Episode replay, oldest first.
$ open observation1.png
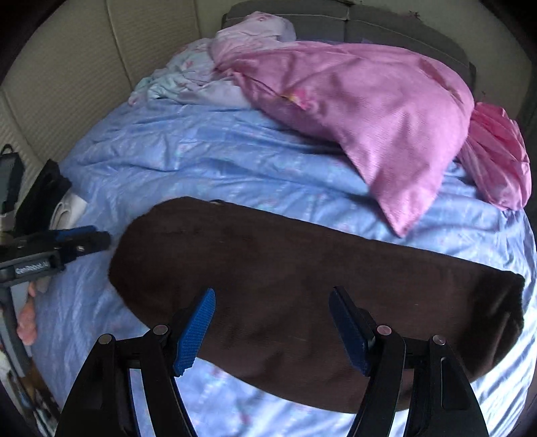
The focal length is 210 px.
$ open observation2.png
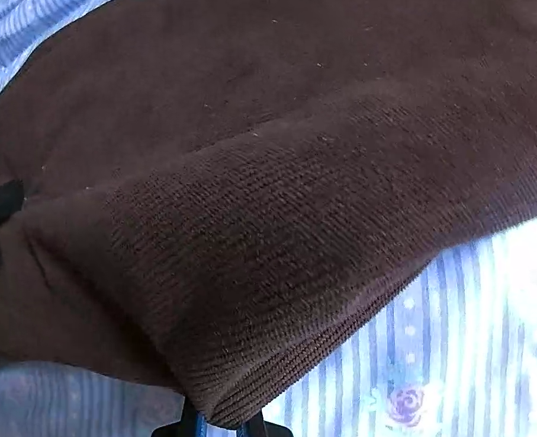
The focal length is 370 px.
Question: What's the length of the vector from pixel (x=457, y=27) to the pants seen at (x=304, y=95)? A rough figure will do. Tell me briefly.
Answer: Around 3 in, point to point.

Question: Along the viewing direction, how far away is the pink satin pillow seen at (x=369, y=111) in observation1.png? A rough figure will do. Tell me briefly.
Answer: 9 in from the camera.

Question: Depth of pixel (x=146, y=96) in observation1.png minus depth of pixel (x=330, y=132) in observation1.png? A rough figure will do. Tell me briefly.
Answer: About 11 in further away.

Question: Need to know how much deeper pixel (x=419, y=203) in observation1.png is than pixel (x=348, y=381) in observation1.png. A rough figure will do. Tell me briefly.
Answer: Depth difference is 3 in.

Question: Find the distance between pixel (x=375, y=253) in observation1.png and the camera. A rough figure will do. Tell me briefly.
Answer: Pixel (x=375, y=253) in observation1.png sits about 8 in away.

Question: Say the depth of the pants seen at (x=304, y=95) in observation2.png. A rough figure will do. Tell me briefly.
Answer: Somewhere near 5 in.

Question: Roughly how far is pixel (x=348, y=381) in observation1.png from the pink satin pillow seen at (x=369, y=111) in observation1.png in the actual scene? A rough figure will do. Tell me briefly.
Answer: Somewhere around 12 in.

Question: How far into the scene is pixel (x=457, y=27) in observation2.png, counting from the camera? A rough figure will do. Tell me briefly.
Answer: I'd say 5 in.

